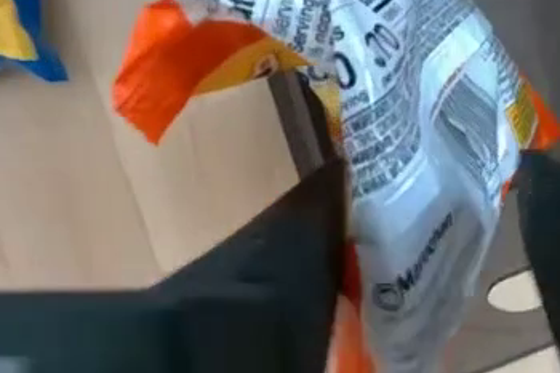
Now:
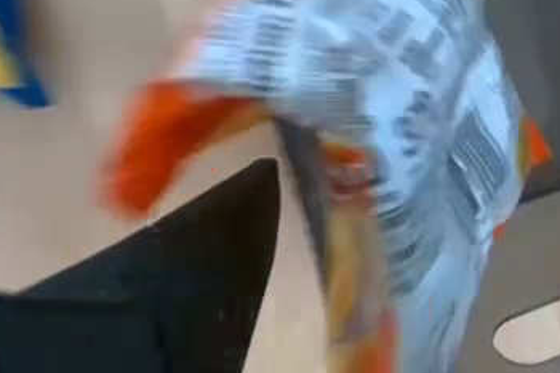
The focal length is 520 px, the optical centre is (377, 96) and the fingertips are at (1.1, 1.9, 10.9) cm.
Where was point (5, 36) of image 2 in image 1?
[22, 14]
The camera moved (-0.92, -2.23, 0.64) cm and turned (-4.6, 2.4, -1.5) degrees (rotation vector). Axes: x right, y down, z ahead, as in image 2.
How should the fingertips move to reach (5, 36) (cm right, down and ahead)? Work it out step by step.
Same point in image 1: (22, 14)
Lens distortion: small
With the camera's turn undone = (22, 14) rotated by (4.6, -2.4, 1.5) degrees = (-14, -43)
Disparity in y = -43 - 36 = -79 px
Pixels from centre = -43 - 96 = -139 px
Depth = (focal length * move down - pixels from centre * move ahead) / disparity = (520 * (-2.23) - (-139) * 0.64) / (-79) = (-1159.6 - (-88.96)) / (-79) = -1070.64 / (-79) = 13.6 cm
Right of the camera = (x - centre x) * depth / focal length = (5 - 377) * 13.6 / 520 = -9.7 cm
Down from the camera = (y - centre y) * depth / focal length = (36 - 96) * 13.6 / 520 = -1.6 cm
Offset = (right, down, depth) - fingertips = (-9.7, -1.6, 13.6) - (1.1, 1.9, 10.9) = (-10.8, -3.5, 2.7) cm
Between the fingers? no
